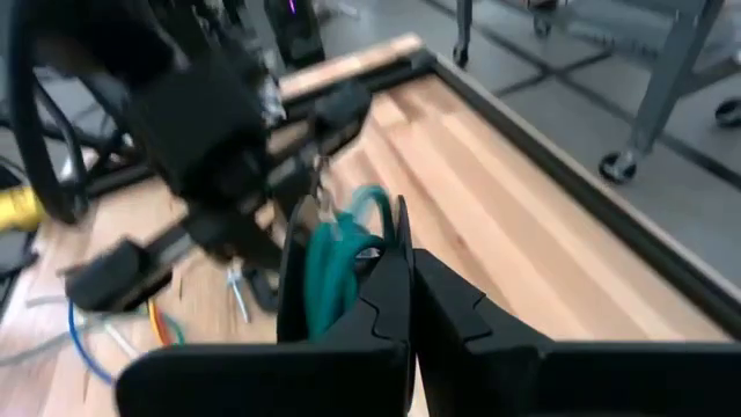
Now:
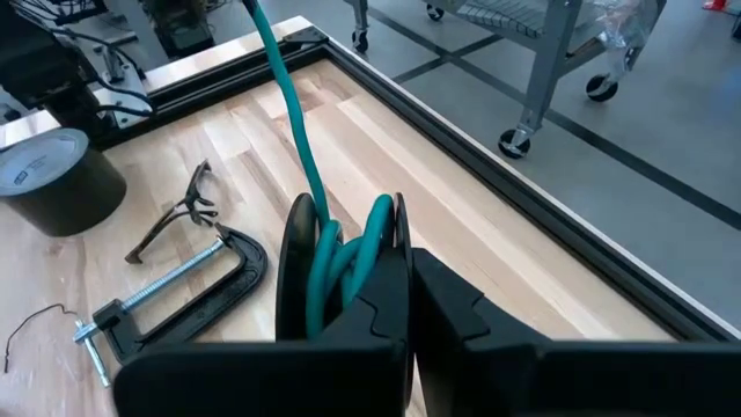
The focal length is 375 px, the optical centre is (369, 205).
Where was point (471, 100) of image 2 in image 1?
[573, 118]
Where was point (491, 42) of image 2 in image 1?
[600, 59]
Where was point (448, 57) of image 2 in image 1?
[552, 73]
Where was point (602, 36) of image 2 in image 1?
[739, 56]
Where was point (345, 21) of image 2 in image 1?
[446, 36]
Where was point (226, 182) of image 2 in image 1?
[340, 179]
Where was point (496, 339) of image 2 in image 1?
on the gripper
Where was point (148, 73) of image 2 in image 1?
[280, 81]
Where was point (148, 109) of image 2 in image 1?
[282, 112]
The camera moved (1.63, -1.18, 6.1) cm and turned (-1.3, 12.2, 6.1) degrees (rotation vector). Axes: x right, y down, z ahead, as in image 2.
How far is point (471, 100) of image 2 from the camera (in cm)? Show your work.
Match in image 1: (573, 118)
Lens distortion: small
With the camera's turn undone = (573, 118) rotated by (1.3, -12.2, -6.1) degrees = (470, 101)
Disparity in x = 470 - 471 = -1 px, too small to triangulate
Depth ≈ 181.7 cm
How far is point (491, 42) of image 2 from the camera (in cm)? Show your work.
Match in image 1: (600, 59)
Lens distortion: small
With the camera's turn undone = (600, 59) rotated by (1.3, -12.2, -6.1) degrees = (488, 46)
Disparity in y = 46 - 42 = 4 px, too small to triangulate
Depth ≈ 215.5 cm
